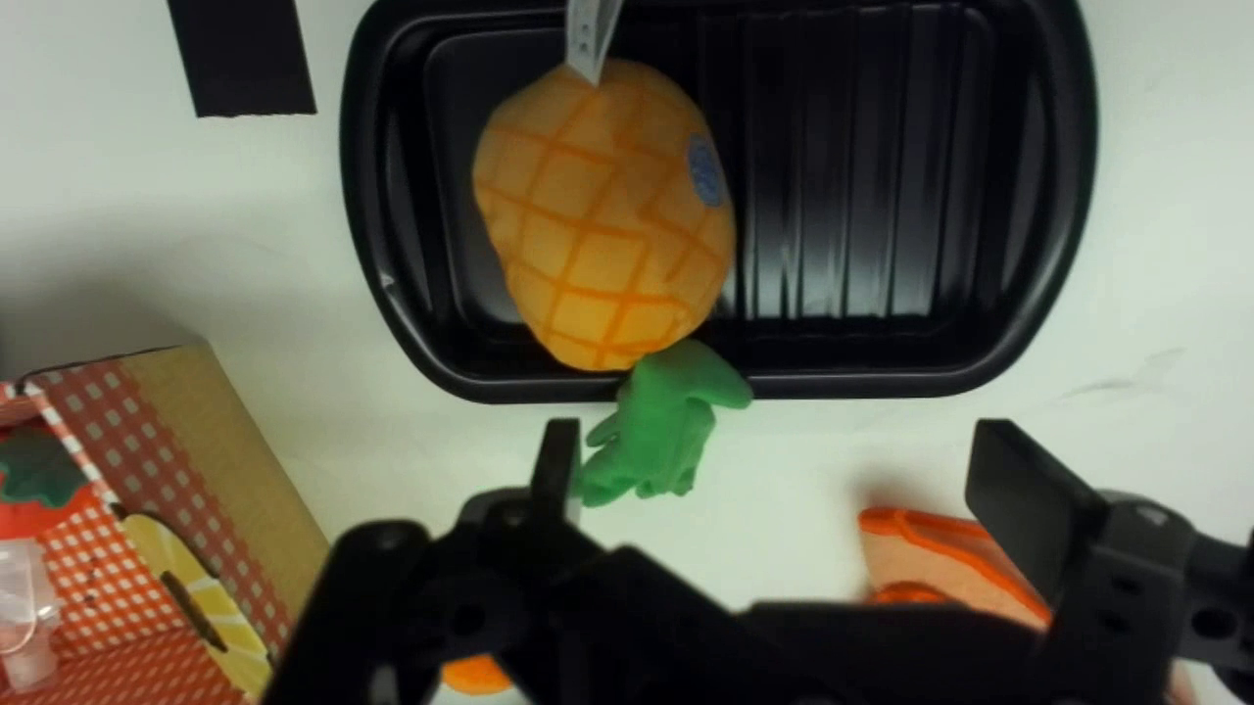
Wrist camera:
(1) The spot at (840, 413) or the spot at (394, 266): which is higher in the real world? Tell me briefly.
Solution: It's the spot at (394, 266).
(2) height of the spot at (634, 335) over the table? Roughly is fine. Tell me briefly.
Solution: Its height is 77 mm.
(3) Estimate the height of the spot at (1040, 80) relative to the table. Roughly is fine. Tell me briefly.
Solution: It's 36 mm up.
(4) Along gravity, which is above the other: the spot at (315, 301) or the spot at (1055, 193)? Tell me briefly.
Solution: It's the spot at (1055, 193).
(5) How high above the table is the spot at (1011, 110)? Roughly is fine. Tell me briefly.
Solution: Its height is 24 mm.
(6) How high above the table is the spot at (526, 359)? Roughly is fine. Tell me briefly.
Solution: It's 21 mm up.
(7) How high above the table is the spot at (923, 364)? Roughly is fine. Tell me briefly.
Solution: Its height is 31 mm.
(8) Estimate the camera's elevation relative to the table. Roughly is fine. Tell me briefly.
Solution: It's 289 mm up.
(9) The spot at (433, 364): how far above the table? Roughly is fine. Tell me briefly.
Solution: It's 33 mm up.
